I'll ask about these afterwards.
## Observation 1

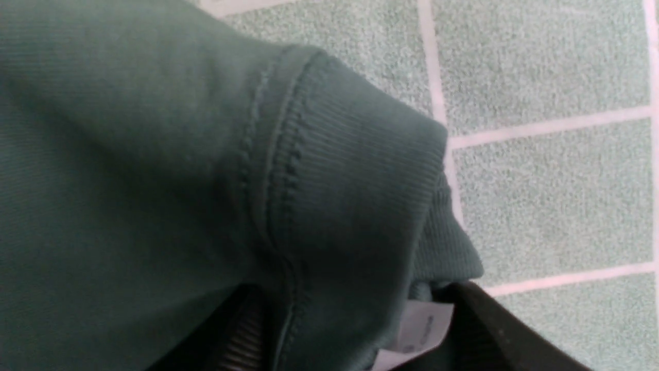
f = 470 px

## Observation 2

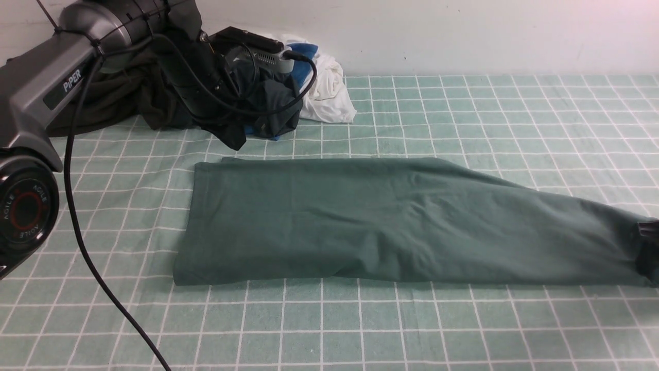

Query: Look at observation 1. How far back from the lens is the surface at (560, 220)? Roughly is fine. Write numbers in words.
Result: five inches
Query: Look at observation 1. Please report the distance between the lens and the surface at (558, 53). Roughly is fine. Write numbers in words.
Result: four inches
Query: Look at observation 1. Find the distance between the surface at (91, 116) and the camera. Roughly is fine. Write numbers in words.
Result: four inches
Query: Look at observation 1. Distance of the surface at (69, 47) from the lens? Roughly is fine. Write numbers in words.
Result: three inches
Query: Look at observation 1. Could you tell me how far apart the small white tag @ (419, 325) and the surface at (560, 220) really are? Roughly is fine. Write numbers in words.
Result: two inches
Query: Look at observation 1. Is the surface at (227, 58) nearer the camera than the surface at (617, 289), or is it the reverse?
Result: the surface at (227, 58)
